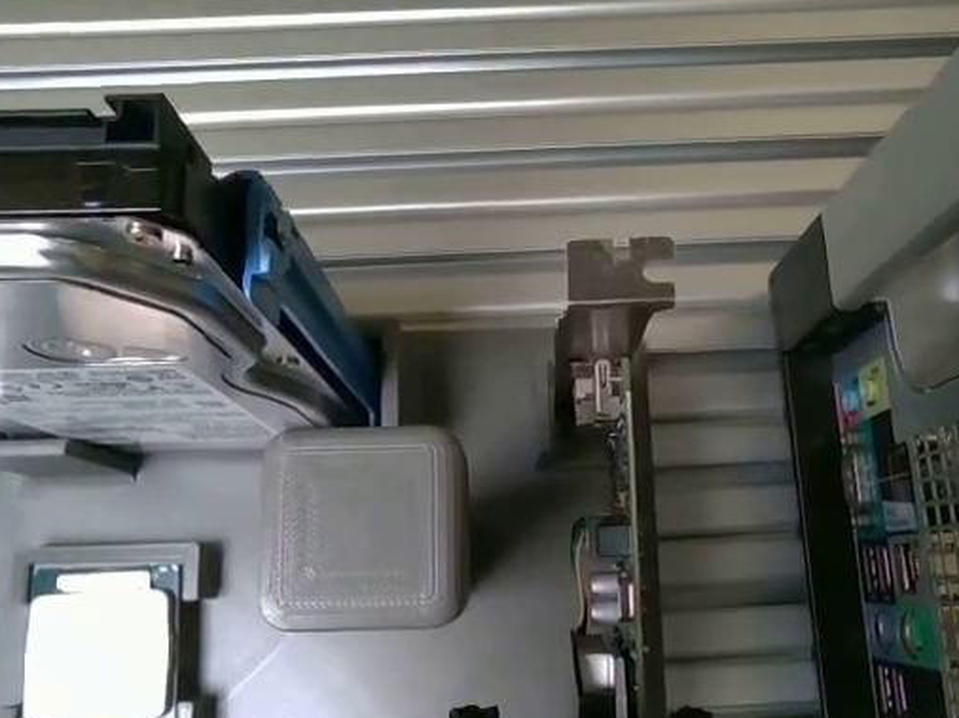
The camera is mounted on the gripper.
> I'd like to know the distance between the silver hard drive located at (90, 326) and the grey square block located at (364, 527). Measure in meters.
The distance is about 0.067 meters.
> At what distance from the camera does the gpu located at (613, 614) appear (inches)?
The depth is 6.7 inches.
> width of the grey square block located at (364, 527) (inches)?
roughly 1.1 inches
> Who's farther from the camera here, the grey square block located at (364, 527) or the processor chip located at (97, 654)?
I'd go with the processor chip.
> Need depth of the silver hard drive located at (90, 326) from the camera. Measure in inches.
Looks like 5.1 inches.
